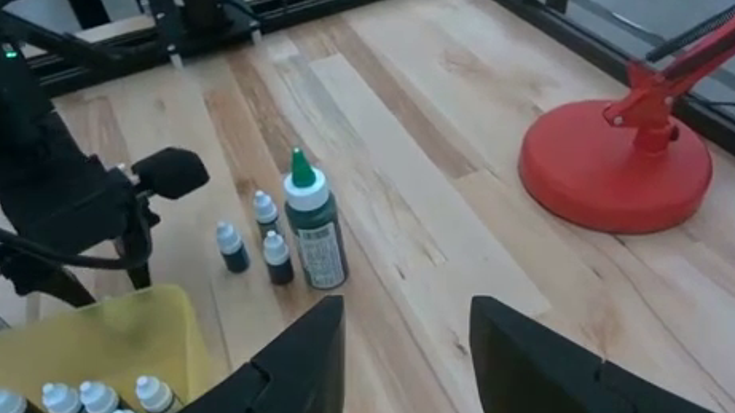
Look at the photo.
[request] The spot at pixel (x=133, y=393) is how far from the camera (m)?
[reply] 0.336 metres
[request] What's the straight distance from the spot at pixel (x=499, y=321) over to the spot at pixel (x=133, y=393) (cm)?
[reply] 32.1 centimetres
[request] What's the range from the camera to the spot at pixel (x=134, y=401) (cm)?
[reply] 33.3 centimetres
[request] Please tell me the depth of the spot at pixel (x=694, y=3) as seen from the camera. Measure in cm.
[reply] 245.4 centimetres
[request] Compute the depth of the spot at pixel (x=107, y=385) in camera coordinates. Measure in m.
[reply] 0.339 metres
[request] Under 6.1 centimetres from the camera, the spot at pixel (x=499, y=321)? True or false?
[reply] false
